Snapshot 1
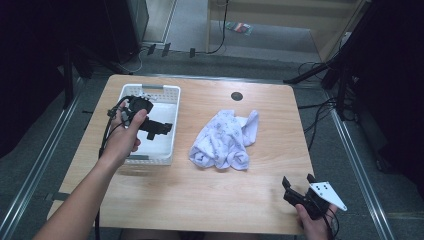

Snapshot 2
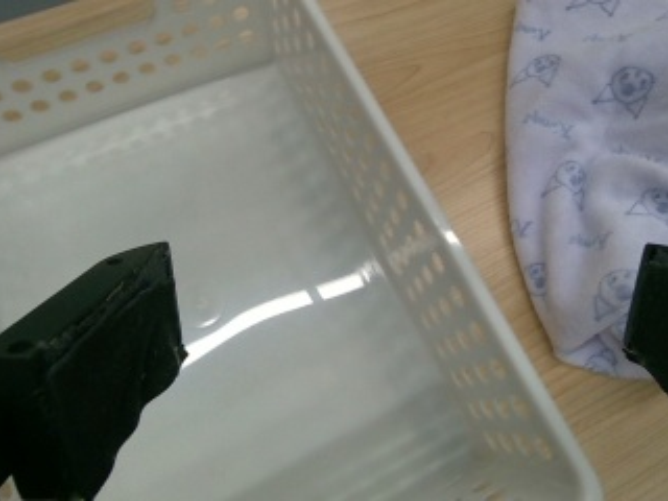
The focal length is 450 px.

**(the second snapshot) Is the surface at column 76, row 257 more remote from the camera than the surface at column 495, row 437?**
Yep.

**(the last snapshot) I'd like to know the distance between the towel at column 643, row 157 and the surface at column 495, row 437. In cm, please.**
Around 15.8cm.

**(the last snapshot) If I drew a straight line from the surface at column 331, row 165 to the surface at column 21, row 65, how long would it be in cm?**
That's roughly 16.0cm.

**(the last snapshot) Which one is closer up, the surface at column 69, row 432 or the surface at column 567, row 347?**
The surface at column 69, row 432, by the look of it.

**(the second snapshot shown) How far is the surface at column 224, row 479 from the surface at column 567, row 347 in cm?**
I'd say 17.6cm.

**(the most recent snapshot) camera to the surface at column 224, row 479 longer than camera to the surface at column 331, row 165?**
Nope.

